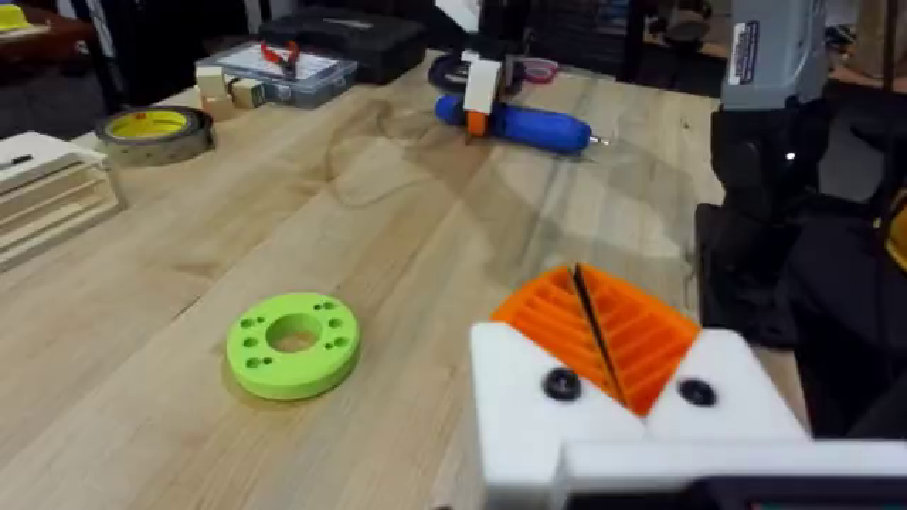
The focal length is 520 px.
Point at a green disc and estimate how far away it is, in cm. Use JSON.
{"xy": [301, 323], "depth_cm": 37.6}
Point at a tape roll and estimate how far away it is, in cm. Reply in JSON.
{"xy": [152, 135], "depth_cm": 59.6}
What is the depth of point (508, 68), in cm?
63.6
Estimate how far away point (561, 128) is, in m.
0.63
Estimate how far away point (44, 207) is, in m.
0.45
